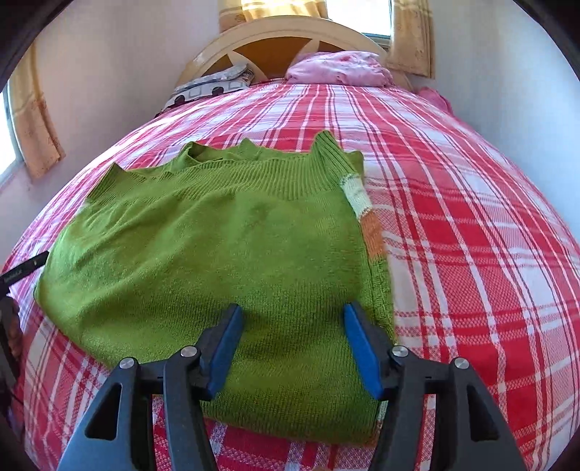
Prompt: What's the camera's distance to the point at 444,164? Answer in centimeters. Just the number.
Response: 24.3

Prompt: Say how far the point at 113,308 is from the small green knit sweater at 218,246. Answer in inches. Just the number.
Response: 3.7

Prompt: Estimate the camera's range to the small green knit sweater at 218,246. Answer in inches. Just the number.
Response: 5.9

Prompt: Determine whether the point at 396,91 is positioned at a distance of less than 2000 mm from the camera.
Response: Yes

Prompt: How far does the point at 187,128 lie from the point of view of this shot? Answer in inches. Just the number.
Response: 19.8

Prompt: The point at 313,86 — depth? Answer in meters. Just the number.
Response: 0.828

